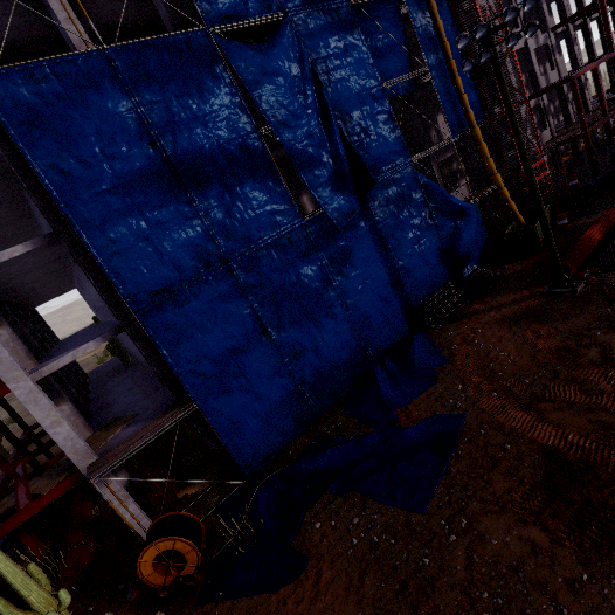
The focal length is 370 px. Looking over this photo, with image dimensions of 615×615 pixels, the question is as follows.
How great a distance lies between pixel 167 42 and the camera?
46.5 ft

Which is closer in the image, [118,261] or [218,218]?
[118,261]

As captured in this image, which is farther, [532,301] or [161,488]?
[532,301]

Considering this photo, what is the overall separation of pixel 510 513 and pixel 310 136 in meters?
15.7

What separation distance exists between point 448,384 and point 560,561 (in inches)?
296

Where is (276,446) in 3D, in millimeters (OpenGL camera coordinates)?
(-1298, -5928, -15876)

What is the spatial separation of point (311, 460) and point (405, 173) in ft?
49.8

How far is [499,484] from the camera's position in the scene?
962 cm

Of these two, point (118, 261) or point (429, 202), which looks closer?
point (118, 261)

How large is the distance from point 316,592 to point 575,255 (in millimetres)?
18306

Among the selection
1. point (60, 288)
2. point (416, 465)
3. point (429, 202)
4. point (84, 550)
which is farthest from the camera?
point (60, 288)

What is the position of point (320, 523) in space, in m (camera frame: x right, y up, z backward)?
(0.43, -6.71, -11.41)

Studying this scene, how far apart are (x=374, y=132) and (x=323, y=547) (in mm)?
18150

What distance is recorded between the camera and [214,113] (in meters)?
15.0

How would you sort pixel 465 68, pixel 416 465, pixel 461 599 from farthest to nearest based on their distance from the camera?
pixel 465 68 → pixel 416 465 → pixel 461 599

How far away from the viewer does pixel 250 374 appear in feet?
50.5

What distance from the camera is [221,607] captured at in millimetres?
10456

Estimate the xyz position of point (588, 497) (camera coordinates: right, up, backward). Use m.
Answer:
(6.54, -4.42, -8.25)

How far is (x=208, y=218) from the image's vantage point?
14732 mm

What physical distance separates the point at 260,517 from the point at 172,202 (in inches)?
457

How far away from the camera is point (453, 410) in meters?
13.0

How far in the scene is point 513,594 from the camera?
7282 millimetres

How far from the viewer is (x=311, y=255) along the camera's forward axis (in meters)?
17.0
